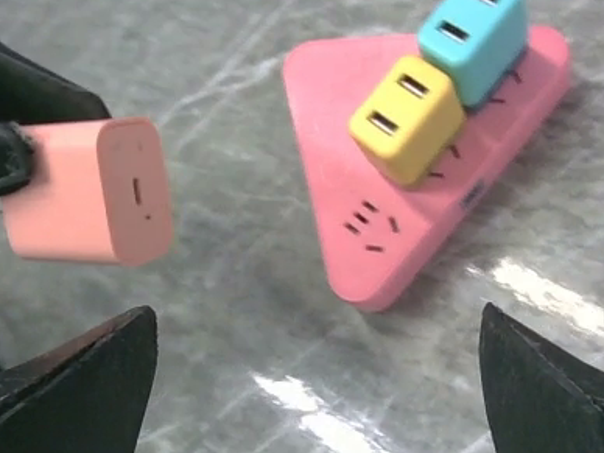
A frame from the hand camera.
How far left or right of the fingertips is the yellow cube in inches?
right: 1.3 inches

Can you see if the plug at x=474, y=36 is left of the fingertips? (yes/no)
no

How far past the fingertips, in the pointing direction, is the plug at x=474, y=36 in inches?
approx. 4.9 inches

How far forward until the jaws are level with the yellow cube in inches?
approx. 4.0 inches

